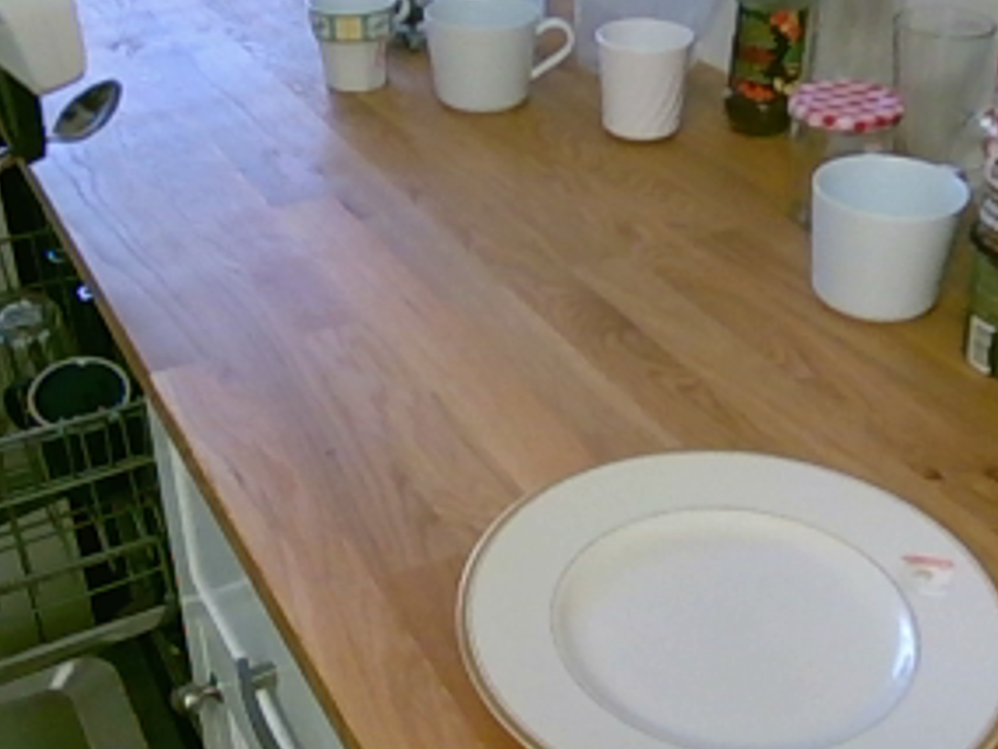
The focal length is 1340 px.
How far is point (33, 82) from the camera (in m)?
0.849
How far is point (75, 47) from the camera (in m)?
0.857
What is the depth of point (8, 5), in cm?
82.0
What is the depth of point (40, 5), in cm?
83.0
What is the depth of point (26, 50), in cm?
83.5
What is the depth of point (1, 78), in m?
0.918
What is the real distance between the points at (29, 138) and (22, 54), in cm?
14.4
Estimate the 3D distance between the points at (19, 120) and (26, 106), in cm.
1.2
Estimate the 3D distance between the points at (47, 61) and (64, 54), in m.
0.012
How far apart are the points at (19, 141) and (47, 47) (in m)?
0.141
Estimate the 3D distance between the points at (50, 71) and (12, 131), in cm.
12.5
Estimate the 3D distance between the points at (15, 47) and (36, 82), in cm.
2.6
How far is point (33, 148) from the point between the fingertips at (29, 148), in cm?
1.1
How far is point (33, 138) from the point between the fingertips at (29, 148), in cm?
1.8
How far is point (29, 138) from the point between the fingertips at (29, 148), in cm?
2.0
